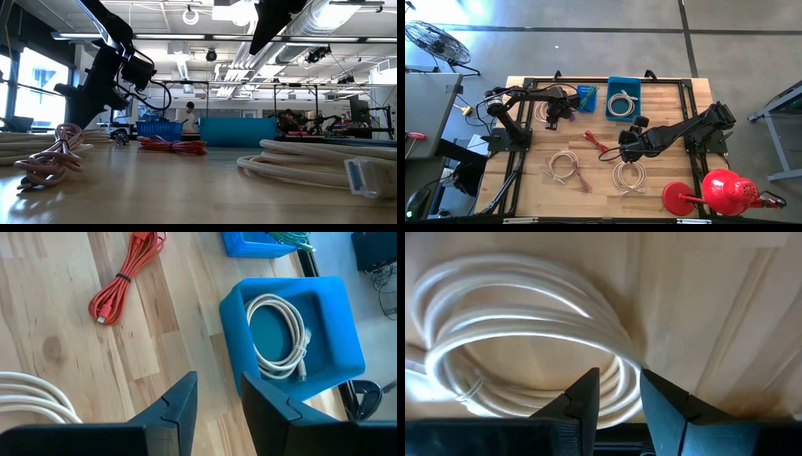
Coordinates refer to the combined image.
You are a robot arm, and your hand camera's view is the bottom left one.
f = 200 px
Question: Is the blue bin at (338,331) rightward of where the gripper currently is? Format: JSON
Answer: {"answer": true}

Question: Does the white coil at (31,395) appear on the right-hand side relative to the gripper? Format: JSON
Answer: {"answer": false}

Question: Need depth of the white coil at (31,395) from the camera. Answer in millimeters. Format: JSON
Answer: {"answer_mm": 202}

